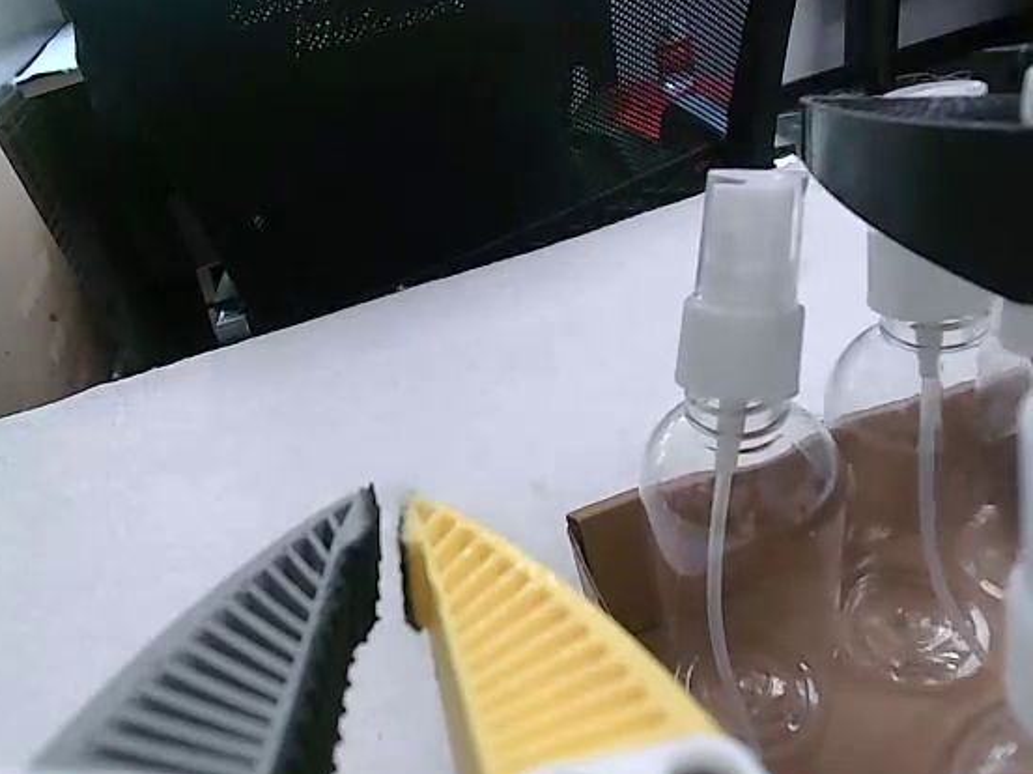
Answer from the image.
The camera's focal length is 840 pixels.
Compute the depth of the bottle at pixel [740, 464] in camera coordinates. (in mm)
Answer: The depth is 176 mm.
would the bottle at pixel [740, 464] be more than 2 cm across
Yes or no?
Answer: Yes
